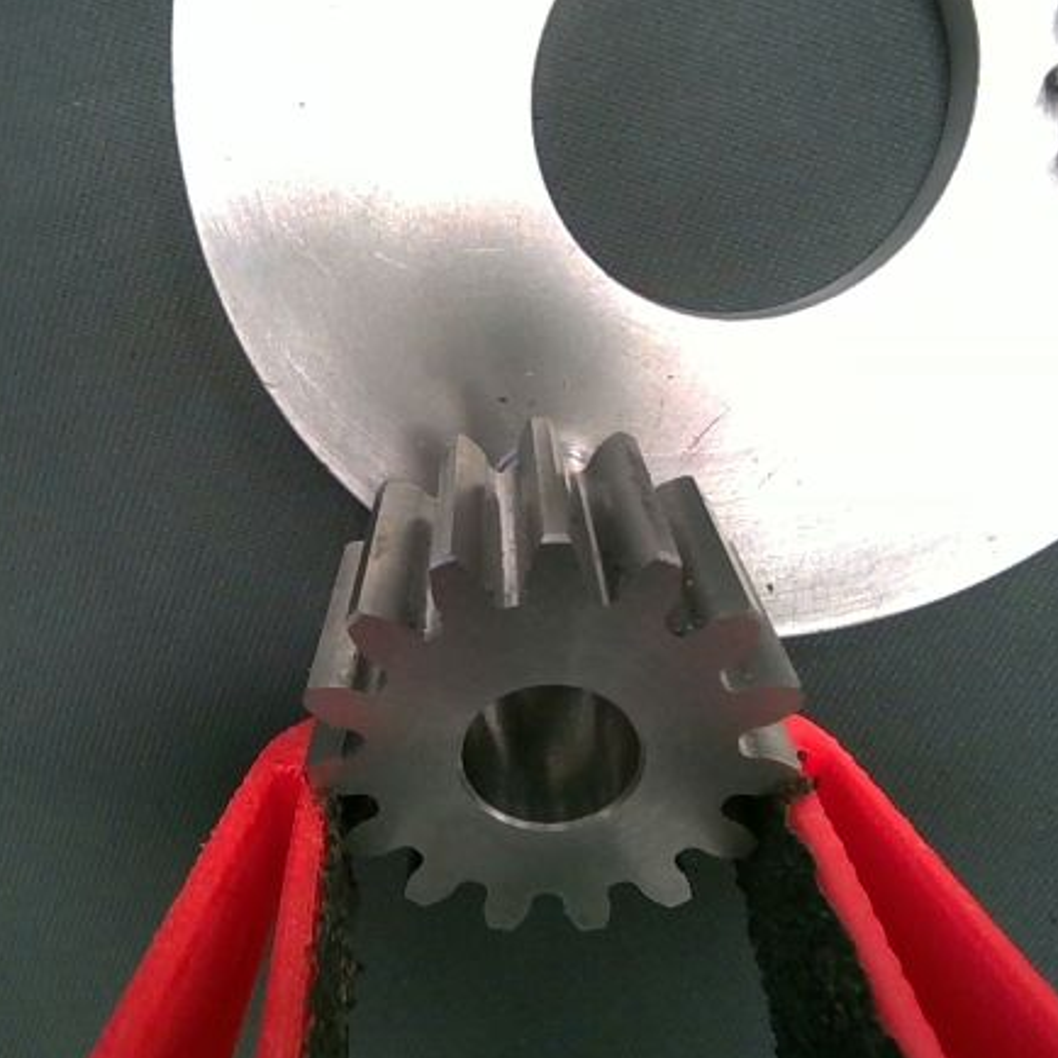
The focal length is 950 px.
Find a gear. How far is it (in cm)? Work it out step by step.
Pixel: (552, 676)
Edge pixels: (346, 794), (744, 576)
Span in pixels = sqrt((744 - 346)**2 + (794 - 576)**2) = 454 px
Real span ~ 3.8 cm
Depth = focal length * real span / span in pixels = 950 * 3.8 / 454 = 8.0 cm
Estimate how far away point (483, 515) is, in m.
0.083
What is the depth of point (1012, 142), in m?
0.107
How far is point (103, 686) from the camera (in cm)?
14.7
